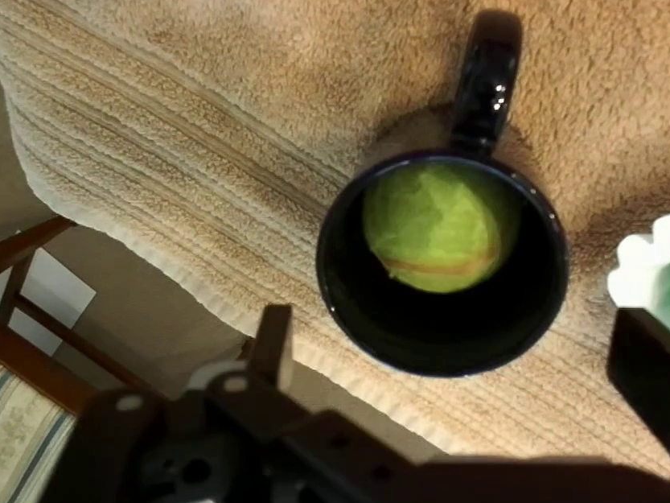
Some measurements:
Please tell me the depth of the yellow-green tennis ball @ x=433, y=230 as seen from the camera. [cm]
Depth: 20.7 centimetres.
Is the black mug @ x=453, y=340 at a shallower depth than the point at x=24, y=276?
Yes.
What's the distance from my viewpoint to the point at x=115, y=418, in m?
Roughly 0.102 metres.
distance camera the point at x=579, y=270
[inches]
Looks like 10.9 inches.
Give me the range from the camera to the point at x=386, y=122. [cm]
That's 27.1 centimetres.
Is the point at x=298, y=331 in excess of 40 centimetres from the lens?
No.
